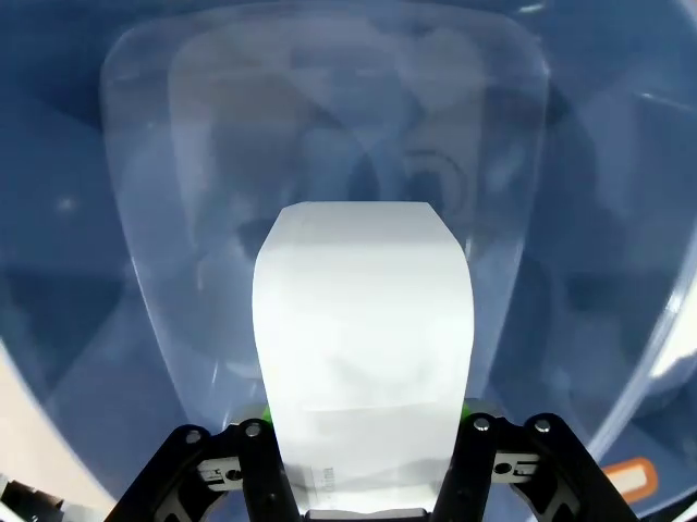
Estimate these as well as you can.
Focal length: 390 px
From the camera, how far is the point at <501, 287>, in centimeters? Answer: 18.0 cm
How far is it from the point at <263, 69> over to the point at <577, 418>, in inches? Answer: 7.0 in
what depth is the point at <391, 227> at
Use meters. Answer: 0.098 m
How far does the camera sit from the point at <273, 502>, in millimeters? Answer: 81 mm
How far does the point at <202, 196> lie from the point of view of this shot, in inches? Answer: 6.1 in
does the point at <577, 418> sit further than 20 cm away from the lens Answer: no
